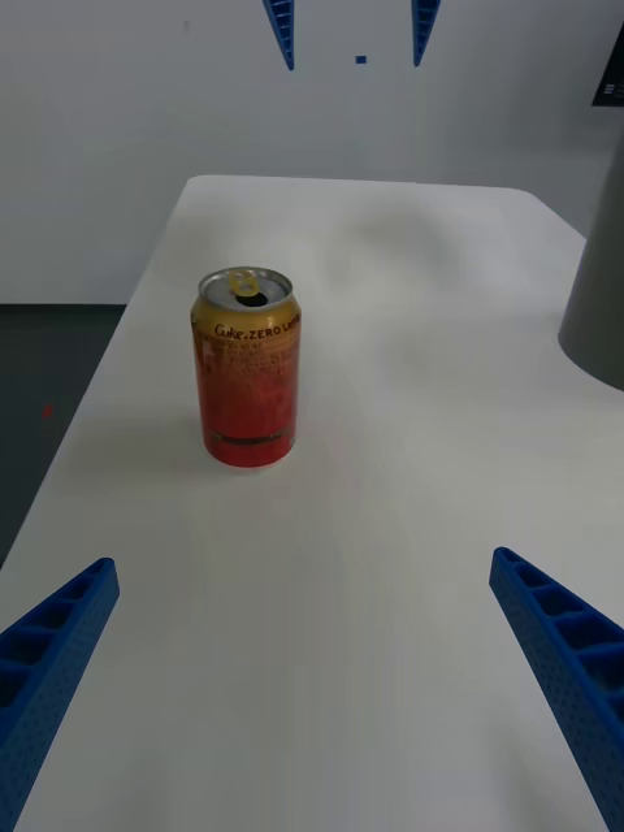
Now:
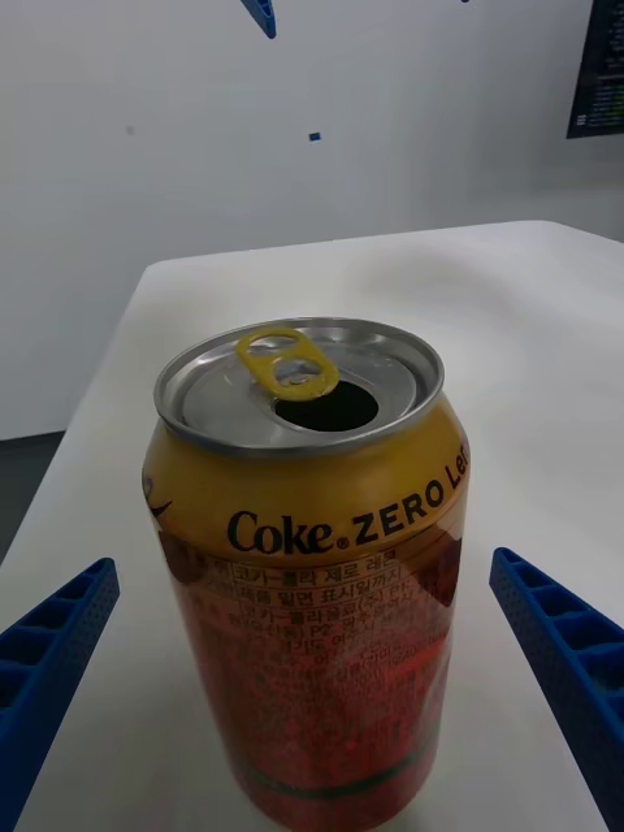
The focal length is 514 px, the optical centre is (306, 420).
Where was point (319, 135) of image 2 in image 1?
[365, 59]
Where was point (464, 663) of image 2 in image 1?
[320, 429]
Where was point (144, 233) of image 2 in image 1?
[188, 132]
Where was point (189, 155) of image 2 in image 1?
[239, 62]
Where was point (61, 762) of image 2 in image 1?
[138, 434]
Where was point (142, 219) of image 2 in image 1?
[187, 118]
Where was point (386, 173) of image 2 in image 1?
[423, 109]
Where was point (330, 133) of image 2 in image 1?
[376, 60]
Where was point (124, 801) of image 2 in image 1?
[164, 447]
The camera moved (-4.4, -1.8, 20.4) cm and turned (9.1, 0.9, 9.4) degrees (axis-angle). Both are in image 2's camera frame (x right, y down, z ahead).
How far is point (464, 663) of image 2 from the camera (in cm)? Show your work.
Same point in image 1: (320, 429)
Lens distortion: small
Without the rotation = (320, 429) rotated by (-9.1, -0.9, -9.4) degrees = (320, 509)
Parallax in y = 509 - 663 = -154 px
Pixels from centre = 509 - 420 = 89 px
Depth = (focal length × move down - pixels from centre × move ahead) / parallax = (514 × (-1.8) - 89 × 20.4) / (-154) = (-925.2 - 1815.6) / (-154) = -2740.8 / (-154) = 17.8 cm
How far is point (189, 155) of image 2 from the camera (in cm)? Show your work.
Same point in image 1: (239, 62)
Lens distortion: too large to triangulate
Depth ≈ 141.9 cm
